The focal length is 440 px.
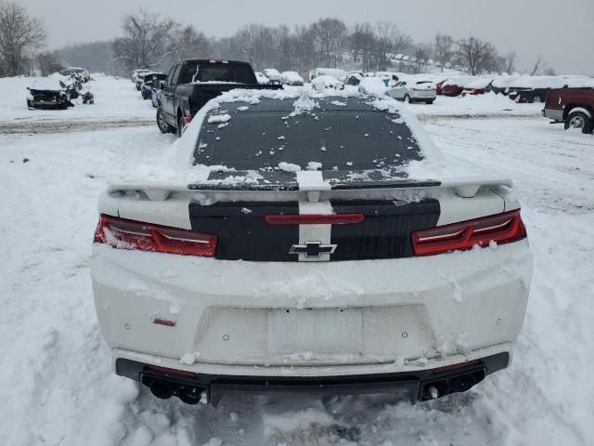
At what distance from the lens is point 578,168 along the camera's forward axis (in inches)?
358

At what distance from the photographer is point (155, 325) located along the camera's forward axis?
1.93 metres

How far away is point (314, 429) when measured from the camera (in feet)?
7.52

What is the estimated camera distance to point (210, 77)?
35.8 ft

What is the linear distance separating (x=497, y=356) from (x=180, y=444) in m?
1.59

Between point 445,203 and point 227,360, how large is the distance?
3.87 ft

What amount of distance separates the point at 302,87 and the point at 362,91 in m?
0.51

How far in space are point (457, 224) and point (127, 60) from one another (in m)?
69.8

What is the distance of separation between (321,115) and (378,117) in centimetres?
40

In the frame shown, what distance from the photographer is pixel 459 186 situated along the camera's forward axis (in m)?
2.03

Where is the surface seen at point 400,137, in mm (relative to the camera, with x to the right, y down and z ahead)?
(688, -570, 2938)

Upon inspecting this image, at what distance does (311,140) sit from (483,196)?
114cm

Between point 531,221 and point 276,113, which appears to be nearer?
point 276,113

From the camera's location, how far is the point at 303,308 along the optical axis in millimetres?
1854

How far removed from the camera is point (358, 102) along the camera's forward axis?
330cm

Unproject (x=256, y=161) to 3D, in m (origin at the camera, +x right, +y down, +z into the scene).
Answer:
(-0.24, -0.37, 2.64)

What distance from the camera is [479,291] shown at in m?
1.95

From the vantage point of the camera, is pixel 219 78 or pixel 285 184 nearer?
pixel 285 184

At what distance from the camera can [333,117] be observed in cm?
304

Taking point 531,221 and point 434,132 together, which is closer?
point 531,221

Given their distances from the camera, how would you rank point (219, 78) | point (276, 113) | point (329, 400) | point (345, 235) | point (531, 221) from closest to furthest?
point (345, 235), point (329, 400), point (276, 113), point (531, 221), point (219, 78)

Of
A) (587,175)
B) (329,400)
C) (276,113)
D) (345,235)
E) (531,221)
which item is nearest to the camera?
(345,235)

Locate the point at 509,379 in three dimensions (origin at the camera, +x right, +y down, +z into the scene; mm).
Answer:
(1289, 951, 2688)
